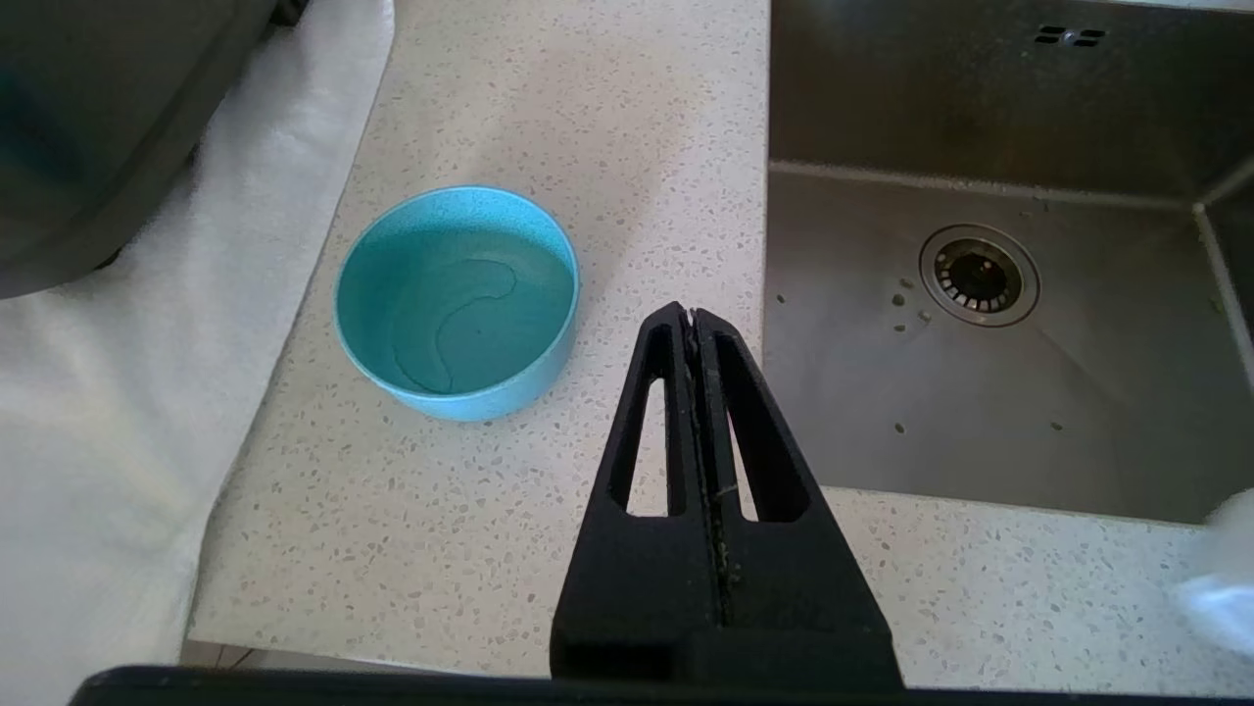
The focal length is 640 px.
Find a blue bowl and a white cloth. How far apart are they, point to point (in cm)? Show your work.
Blue bowl: pixel (456, 300), depth ≈ 34.2 cm
White cloth: pixel (99, 422), depth ≈ 31.6 cm
Difference in the image plane ≈ 18.4 cm
Depth difference = 34.2 − 31.6 = 2.6 cm
Distance = √(difference in the image plane² + depth difference²) = √(18.4² + 2.6²) = 18.6 cm
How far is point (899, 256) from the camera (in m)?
0.650
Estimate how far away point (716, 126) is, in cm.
40.9
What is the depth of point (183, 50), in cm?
31.6
